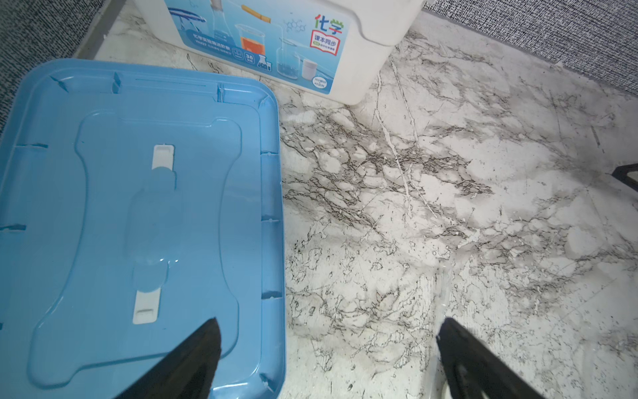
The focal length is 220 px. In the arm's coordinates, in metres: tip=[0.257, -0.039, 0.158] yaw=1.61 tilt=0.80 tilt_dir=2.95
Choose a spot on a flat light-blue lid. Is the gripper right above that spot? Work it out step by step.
Flat light-blue lid: at (138, 207)
Spot straight below the gripper: (291, 301)
Offset right in the image ~ -0.156 m
Offset up in the image ~ 0.085 m
Image right, in the arm's axes = (cos(yaw), sin(yaw)) = (cos(1.61), sin(1.61)) = (-0.039, 0.999)
Image up, in the arm's axes = (-sin(yaw), cos(yaw)) = (-0.999, -0.039)
Move = offset right * image right + offset up * image up = -0.156 * (-0.039, 0.999) + 0.085 * (-0.999, -0.039) = (-0.079, -0.159) m
New position = tip + move = (0.257, -0.039) + (-0.079, -0.159) = (0.178, -0.198) m
Length of the move = sqrt((-0.079)**2 + (-0.159)**2) = 0.178 m
Lined up (within 0.02 m)? 0.178 >= 0.02, so no
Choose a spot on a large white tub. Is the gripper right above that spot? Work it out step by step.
Large white tub: at (362, 52)
Spot straight below the gripper: (291, 301)
Offset right in the image ~ 0.053 m
Offset up in the image ~ 0.230 m
Image right, in the arm's axes = (cos(yaw), sin(yaw)) = (cos(1.61), sin(1.61)) = (-0.039, 0.999)
Image up, in the arm's axes = (-sin(yaw), cos(yaw)) = (-0.999, -0.039)
Move = offset right * image right + offset up * image up = 0.053 * (-0.039, 0.999) + 0.230 * (-0.999, -0.039) = (-0.232, 0.044) m
New position = tip + move = (0.257, -0.039) + (-0.232, 0.044) = (0.025, 0.005) m
Length of the move = sqrt((-0.232)**2 + 0.044**2) = 0.236 m
Lined up (within 0.02 m)? 0.236 >= 0.02, so no
